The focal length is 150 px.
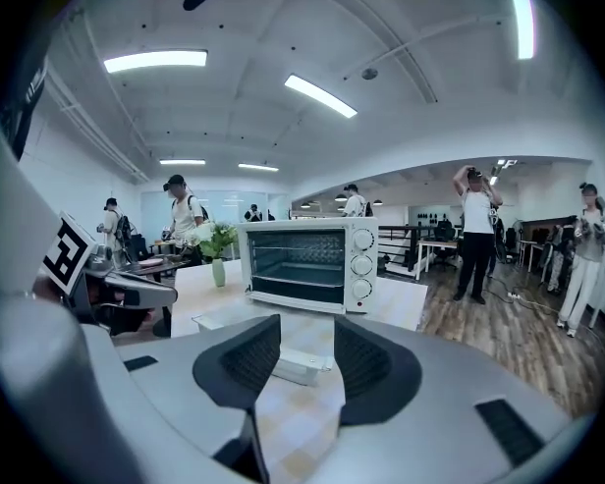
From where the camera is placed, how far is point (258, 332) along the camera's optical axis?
3.00 inches

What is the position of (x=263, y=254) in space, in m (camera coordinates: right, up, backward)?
(-0.150, -0.049, -0.563)

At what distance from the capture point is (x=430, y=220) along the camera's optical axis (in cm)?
350.2

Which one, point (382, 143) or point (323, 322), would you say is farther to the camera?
point (382, 143)

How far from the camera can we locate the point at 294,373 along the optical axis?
220mm

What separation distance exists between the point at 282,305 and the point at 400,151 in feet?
12.563

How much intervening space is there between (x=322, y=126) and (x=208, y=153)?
3.909m

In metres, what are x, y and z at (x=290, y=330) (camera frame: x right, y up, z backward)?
(-0.033, -0.228, -0.350)

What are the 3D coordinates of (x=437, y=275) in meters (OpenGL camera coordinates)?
(2.905, -0.717, -2.484)

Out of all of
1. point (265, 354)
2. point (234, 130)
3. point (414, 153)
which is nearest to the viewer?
point (265, 354)

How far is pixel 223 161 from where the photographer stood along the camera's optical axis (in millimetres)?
4712

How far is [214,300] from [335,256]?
517 millimetres

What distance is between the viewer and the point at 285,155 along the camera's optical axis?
17.445 feet

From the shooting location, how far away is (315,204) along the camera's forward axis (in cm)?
574.6

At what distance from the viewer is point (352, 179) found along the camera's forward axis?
3.837 m

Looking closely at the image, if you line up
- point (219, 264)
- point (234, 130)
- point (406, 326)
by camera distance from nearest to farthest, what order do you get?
point (406, 326) < point (219, 264) < point (234, 130)

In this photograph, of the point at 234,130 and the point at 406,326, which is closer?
the point at 406,326

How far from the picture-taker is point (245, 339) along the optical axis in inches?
2.62

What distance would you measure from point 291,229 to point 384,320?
0.370 metres

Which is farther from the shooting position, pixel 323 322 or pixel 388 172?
pixel 388 172

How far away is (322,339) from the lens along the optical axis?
31.3cm

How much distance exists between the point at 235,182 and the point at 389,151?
4950mm

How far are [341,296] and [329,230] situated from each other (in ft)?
0.625
